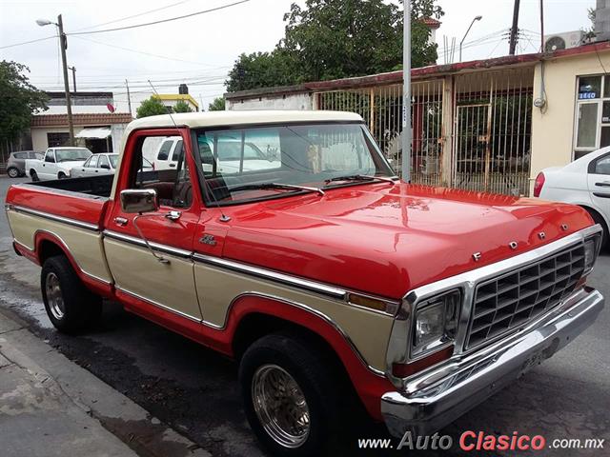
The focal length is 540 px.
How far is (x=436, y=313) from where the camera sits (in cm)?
244

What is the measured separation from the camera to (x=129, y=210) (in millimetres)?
3516

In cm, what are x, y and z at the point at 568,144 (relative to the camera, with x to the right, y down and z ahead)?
(562, -180, 1162)

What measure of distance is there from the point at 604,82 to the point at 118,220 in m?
10.5

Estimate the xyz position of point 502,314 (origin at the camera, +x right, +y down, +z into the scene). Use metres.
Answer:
(0.99, 0.43, 2.73)

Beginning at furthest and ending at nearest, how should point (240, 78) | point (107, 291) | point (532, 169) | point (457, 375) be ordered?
point (240, 78) > point (532, 169) > point (107, 291) > point (457, 375)

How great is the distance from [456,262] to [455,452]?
132 centimetres

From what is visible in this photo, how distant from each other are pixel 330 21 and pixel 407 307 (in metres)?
20.3

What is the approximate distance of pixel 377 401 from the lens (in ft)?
8.05

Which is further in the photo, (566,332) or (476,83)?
(476,83)

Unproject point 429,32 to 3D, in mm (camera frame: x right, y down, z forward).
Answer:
(4985, -7850, 21828)

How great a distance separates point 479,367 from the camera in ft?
8.30

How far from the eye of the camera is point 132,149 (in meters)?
4.16

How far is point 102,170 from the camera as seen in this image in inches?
701

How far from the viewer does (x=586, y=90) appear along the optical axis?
443 inches

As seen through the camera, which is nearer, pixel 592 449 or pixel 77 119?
pixel 592 449

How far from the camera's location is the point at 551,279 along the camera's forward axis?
304 cm

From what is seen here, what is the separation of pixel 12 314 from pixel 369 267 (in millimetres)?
4983

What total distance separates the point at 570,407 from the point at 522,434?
1.69ft

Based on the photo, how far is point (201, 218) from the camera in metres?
3.38

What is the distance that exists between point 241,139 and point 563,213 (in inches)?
83.5

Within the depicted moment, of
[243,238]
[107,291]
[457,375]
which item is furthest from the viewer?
[107,291]

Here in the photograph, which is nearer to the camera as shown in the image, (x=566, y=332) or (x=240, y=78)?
(x=566, y=332)
